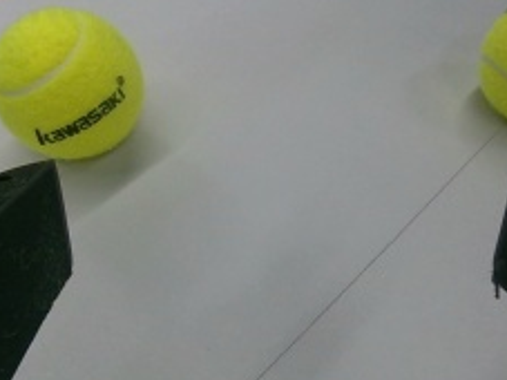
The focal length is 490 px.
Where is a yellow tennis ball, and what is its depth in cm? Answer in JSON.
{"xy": [65, 81], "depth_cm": 19.2}
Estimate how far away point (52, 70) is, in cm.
19.0
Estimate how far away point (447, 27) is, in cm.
31.2
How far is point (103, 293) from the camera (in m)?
0.198
